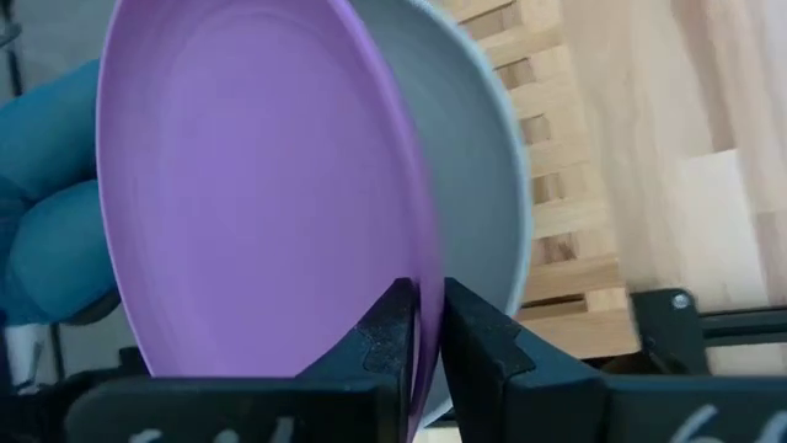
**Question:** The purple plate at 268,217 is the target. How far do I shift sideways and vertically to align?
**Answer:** 61 mm to the left and 1 mm up

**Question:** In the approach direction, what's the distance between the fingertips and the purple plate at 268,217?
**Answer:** 60 mm

